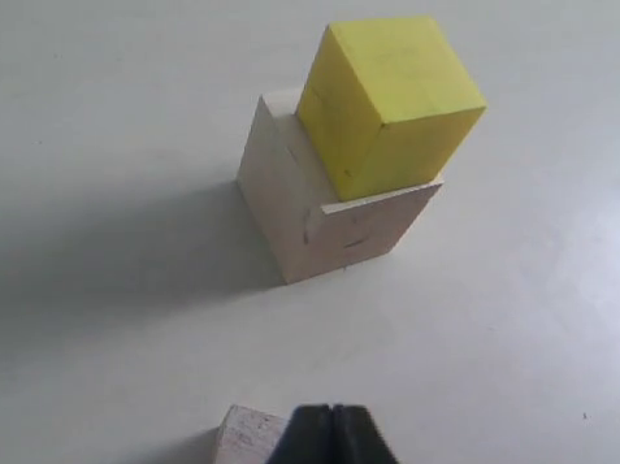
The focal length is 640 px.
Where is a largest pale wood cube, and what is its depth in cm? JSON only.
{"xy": [316, 233], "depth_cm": 34.0}
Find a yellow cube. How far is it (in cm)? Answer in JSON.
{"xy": [389, 104], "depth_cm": 28.3}
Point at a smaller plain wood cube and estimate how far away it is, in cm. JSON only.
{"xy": [250, 434], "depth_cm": 30.0}
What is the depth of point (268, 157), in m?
0.360
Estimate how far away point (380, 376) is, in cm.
38.1
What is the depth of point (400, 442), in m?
0.366
